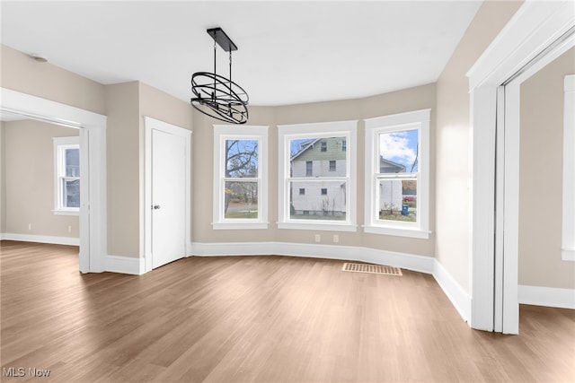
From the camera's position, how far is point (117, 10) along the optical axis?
233 centimetres

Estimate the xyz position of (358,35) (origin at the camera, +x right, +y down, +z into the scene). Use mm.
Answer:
(682, -1493, 2693)

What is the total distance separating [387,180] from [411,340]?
2.64 m

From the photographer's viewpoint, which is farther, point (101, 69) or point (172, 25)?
point (101, 69)

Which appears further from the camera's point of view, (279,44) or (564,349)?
(279,44)

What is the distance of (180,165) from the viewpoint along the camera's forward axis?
185 inches

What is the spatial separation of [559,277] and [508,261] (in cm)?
116

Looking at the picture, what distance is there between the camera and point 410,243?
4113 mm

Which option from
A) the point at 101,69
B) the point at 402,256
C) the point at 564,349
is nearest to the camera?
the point at 564,349

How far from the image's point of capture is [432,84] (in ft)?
12.7

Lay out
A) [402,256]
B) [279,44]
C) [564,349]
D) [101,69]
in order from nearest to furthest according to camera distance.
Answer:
[564,349] → [279,44] → [101,69] → [402,256]

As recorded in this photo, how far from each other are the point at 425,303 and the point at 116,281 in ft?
12.2

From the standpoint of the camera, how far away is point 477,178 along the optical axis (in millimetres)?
2361

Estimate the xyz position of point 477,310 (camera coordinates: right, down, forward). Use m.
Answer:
(1.61, 1.01, 2.39)

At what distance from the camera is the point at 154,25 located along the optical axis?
255cm

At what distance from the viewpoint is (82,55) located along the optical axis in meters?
3.18

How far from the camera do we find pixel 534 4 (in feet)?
5.00

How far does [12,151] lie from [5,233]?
1860 mm

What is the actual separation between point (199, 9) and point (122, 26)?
823 millimetres

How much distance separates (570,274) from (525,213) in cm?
71

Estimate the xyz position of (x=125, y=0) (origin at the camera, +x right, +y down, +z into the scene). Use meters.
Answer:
(-1.27, -1.50, 2.21)

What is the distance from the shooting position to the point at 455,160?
2957 mm
